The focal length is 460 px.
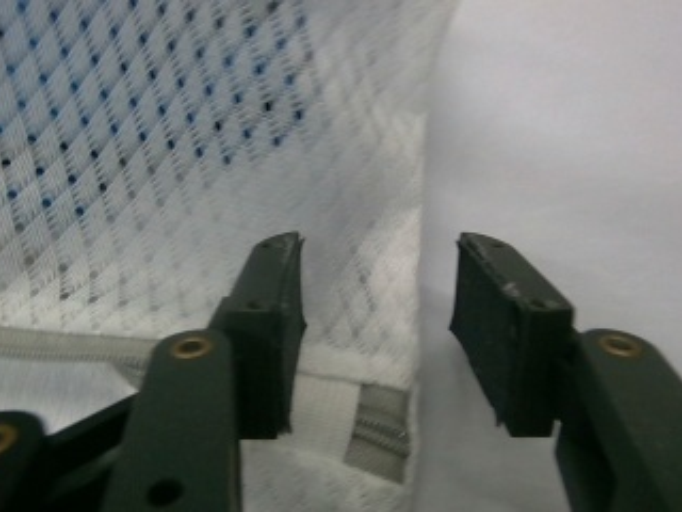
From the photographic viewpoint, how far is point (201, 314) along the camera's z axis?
0.13 metres

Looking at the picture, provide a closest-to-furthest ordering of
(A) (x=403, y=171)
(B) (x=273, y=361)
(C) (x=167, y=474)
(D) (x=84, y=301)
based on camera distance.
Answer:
(C) (x=167, y=474)
(B) (x=273, y=361)
(A) (x=403, y=171)
(D) (x=84, y=301)

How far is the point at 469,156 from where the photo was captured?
0.14m

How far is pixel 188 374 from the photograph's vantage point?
0.219 feet

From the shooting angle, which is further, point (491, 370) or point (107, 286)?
point (107, 286)

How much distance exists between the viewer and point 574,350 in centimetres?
6.9

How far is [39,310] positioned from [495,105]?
0.517 feet

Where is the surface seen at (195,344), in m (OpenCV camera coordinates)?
(-0.023, 0.014, 0.074)

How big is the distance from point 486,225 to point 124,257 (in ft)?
0.37

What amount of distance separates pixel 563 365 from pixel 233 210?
0.10 metres

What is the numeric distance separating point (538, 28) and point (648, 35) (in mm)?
35

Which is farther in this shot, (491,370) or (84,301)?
(84,301)

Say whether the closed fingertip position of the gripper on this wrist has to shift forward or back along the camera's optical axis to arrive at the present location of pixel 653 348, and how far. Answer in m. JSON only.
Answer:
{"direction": "back", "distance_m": 0.045}

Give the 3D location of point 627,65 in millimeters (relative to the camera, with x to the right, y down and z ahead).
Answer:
(91, -60, 143)

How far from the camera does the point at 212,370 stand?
0.222 feet

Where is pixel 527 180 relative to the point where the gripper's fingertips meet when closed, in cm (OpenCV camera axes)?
(4.1, -3.0, 1.8)

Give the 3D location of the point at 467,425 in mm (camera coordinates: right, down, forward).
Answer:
(30, 40, 107)

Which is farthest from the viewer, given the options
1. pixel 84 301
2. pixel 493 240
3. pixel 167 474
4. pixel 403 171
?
pixel 84 301

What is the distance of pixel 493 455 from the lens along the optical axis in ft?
0.34

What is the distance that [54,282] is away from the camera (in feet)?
0.49

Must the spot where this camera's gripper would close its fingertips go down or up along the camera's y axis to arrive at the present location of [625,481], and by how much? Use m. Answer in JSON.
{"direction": "down", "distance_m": 0.018}

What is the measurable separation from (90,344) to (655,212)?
164 mm

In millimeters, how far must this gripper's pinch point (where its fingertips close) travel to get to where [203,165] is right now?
72

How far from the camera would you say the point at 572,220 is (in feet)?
0.40

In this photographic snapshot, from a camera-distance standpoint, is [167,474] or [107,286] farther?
[107,286]

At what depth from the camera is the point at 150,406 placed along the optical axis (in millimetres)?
62
